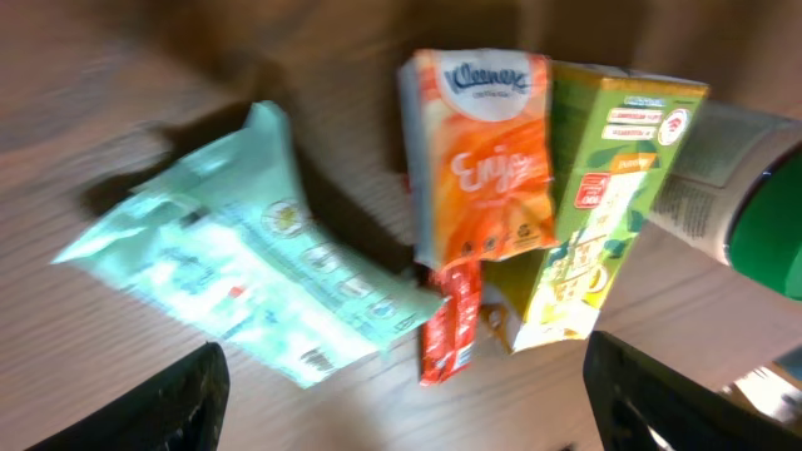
Q1. If the pale green packet at (209, 244) were pushed to the left in the image, would it end up nearer the photo's centre?
A1. No

Q2. The pale green packet at (209, 244) is not as close as the green lid at (767, 233) to which side edge of the photo, right or left?
A2. Right

